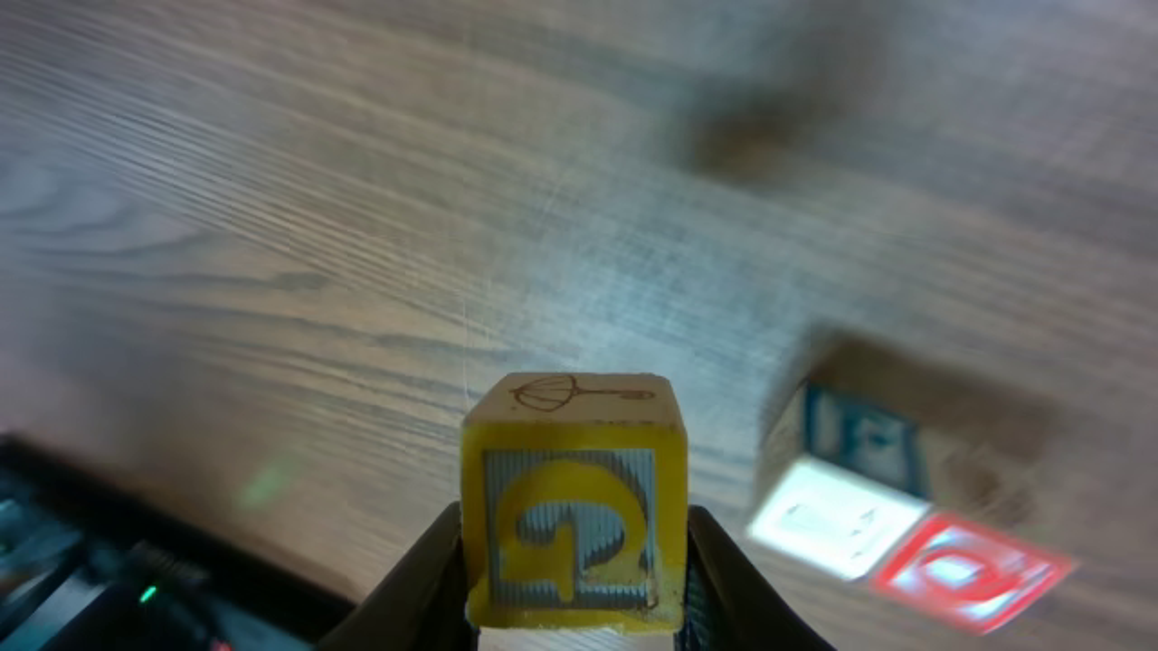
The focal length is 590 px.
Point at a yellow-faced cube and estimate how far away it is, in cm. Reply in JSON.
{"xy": [572, 436], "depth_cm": 7.6}
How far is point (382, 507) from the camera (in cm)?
25.0
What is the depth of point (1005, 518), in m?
0.128
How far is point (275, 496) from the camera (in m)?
0.275
